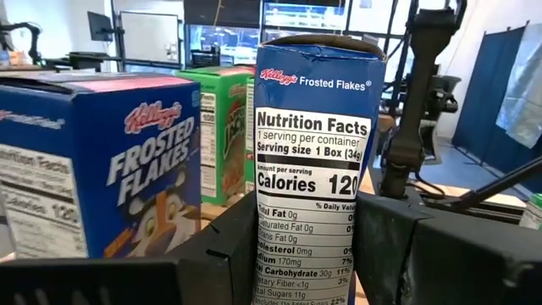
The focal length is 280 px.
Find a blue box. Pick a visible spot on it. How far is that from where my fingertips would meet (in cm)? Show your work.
Where the fingertips would meet: at (299, 203), depth ≈ 11.0 cm
Blue box: at (318, 81), depth ≈ 7.6 cm
Ahead = object depth - fingertip depth = 7.6 - 11.0 = -3.4 cm
Right of the fingertips ≈ 0.2 cm
Down from the fingertips ≈ -4.0 cm
Distance = √(ahead² + right² + down²) = √((-3.4)² + 0.2² + (-4.0)²) = 5.3 cm
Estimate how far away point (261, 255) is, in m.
0.08
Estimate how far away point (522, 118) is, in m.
2.67
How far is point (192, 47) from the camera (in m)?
3.70
